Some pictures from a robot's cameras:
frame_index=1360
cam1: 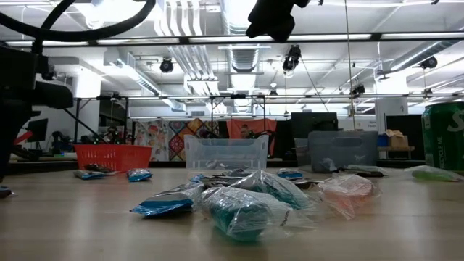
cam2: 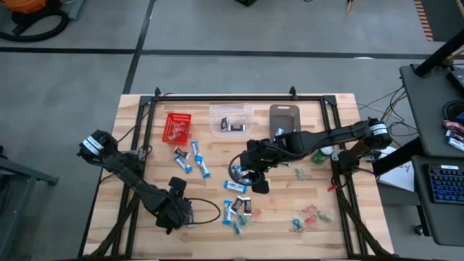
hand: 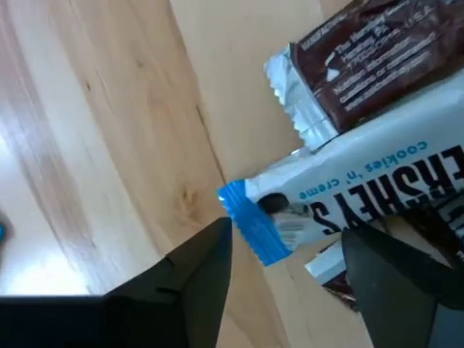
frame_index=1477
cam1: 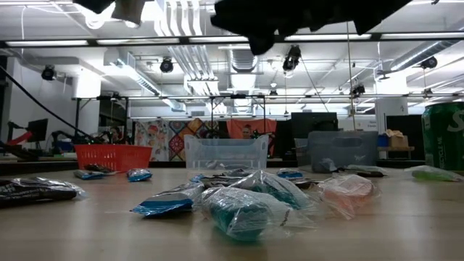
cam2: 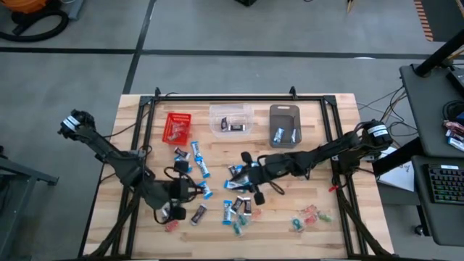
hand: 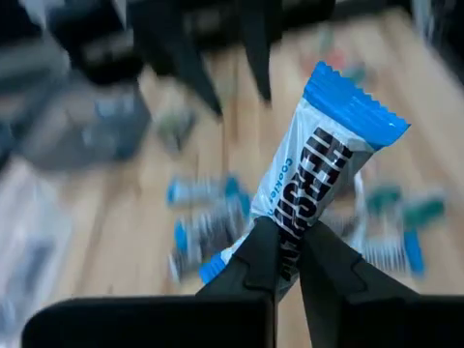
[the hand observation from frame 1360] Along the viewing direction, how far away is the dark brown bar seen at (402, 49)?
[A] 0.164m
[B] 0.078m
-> B
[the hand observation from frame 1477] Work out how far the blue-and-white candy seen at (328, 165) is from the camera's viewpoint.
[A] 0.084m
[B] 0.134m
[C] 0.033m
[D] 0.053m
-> A
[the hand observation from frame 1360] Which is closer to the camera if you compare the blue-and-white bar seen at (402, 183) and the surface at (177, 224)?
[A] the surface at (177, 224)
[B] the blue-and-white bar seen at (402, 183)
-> B
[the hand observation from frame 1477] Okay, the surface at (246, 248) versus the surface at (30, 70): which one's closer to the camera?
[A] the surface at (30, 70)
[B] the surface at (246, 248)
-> B
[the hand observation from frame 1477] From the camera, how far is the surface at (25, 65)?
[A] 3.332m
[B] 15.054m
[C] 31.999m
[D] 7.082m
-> A
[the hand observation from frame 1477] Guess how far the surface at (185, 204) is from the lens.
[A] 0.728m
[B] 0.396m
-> B
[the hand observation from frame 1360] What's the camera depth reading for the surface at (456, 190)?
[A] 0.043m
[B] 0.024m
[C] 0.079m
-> C
